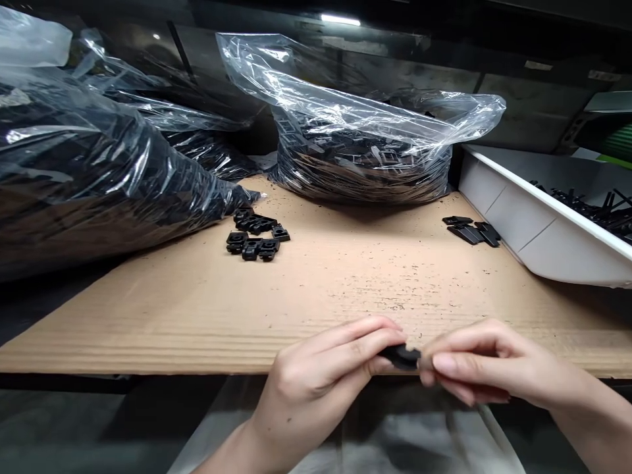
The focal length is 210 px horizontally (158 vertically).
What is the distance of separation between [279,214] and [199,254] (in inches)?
4.94

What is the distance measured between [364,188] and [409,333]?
229 mm

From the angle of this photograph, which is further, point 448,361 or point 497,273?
point 497,273

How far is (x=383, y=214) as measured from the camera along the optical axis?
0.35 metres

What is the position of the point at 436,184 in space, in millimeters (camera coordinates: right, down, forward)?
(200, -120, 314)

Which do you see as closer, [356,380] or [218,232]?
[356,380]

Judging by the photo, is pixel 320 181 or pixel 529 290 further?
pixel 320 181

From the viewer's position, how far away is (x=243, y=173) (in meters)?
0.47

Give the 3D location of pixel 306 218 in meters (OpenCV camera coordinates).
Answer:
(-0.013, -0.040, 0.348)

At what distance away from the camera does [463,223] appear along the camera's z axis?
306mm

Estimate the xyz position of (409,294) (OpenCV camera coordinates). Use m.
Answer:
(0.100, 0.085, 0.212)

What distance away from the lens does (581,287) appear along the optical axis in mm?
185

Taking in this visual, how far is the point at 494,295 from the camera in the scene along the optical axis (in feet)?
0.64

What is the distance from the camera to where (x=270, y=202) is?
0.39m

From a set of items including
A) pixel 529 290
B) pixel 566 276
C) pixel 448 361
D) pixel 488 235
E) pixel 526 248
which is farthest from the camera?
pixel 488 235

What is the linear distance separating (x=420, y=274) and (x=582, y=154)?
65.1cm

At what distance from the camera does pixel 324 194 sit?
347mm

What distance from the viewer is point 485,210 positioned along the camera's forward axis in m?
0.32

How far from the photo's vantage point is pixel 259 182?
1.503ft

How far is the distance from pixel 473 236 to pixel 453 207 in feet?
0.41

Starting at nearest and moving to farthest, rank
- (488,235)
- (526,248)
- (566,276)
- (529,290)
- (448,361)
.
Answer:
(448,361) → (566,276) → (529,290) → (526,248) → (488,235)

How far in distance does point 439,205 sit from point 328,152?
0.860 ft

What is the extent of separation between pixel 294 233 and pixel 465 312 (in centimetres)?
24.9
